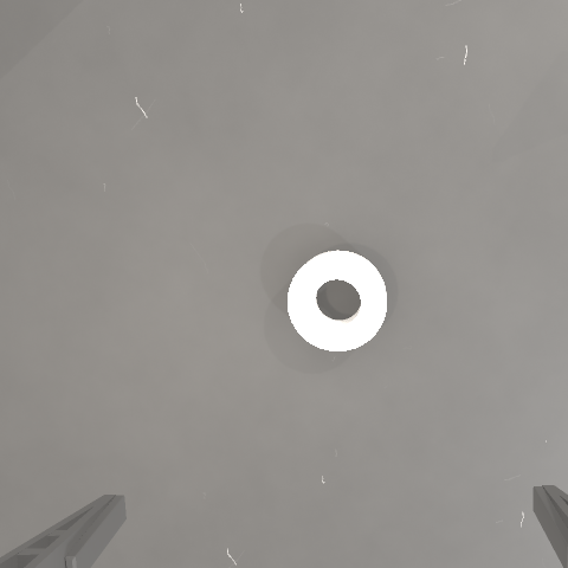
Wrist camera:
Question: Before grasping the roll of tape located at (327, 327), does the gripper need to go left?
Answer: yes

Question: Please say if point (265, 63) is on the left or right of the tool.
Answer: left

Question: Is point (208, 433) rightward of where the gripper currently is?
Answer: no

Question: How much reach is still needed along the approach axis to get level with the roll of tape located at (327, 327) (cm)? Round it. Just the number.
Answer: 27

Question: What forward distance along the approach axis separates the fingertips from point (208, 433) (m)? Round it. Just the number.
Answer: 0.29

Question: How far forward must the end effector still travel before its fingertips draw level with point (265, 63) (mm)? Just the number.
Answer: 286

